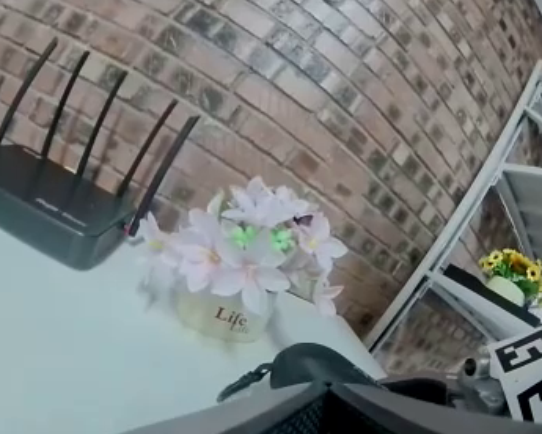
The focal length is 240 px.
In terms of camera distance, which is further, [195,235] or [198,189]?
[198,189]

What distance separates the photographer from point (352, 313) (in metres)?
0.614

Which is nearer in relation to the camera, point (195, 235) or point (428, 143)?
point (195, 235)

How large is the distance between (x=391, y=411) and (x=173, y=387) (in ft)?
0.639

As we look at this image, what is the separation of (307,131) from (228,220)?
35.3cm

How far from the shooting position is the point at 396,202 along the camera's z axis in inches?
22.39

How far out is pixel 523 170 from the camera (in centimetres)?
46.0

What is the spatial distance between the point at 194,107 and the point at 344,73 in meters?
0.323

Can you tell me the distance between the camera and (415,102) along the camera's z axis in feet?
1.711

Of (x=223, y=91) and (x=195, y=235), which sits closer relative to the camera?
(x=195, y=235)

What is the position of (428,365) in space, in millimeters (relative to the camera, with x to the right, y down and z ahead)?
(675, 642, 753)

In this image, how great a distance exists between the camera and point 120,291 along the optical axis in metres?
0.256

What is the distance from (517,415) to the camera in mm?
62

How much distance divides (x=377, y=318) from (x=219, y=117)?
27.00 inches

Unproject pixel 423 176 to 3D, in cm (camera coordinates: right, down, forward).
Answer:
(40.5, -12.5, 56.6)

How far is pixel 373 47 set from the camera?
482 millimetres

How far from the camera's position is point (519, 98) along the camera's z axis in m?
0.566
